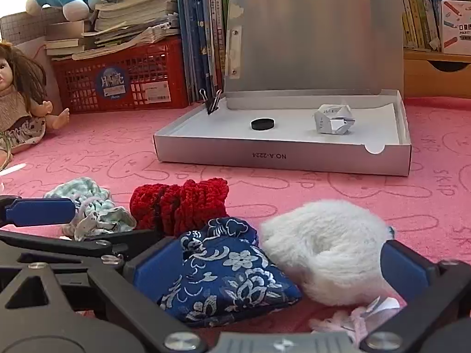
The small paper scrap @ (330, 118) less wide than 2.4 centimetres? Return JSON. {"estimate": false}
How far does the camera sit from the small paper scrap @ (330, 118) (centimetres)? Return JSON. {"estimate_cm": 43.6}
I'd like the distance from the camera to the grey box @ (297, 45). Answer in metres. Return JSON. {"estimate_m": 0.577}
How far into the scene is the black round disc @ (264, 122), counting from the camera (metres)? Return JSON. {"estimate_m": 0.498}
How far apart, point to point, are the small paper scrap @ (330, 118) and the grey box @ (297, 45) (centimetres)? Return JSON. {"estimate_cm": 20.6}
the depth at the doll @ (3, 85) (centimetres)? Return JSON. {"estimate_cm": 49.0}
